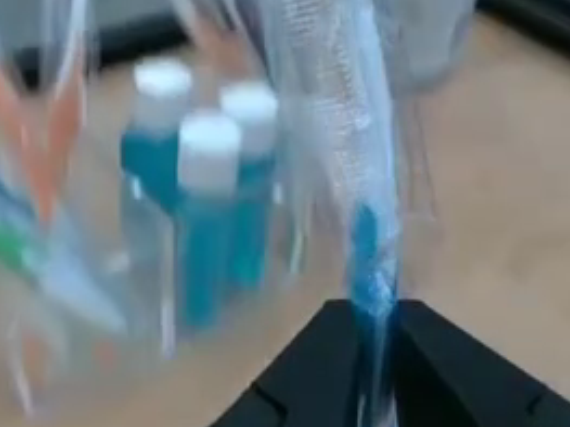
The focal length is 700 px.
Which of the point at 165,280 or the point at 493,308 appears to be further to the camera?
the point at 493,308

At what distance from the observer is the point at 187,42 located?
1.568ft

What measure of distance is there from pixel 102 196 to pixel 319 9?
0.881 feet

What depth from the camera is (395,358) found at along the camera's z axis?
100 millimetres

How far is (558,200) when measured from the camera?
0.400m

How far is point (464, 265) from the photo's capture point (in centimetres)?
35.2

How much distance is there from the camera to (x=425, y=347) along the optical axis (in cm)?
8.7

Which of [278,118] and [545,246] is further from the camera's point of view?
[545,246]

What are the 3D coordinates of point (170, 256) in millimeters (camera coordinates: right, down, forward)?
(-44, 17, 272)

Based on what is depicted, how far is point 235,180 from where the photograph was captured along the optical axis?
0.261 meters

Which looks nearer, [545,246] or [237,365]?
[237,365]

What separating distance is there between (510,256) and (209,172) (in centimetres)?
18.6

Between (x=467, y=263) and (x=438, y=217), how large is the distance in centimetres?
3.4

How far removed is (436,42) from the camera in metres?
0.444

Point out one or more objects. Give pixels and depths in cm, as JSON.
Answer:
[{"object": "blue-handled toothbrush", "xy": [321, 46], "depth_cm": 11.3}]

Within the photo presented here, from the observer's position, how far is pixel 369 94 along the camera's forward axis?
113 millimetres

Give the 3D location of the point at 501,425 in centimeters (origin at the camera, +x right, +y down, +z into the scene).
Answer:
(2.1, 2.0, 6.6)

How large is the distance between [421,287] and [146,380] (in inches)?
5.40
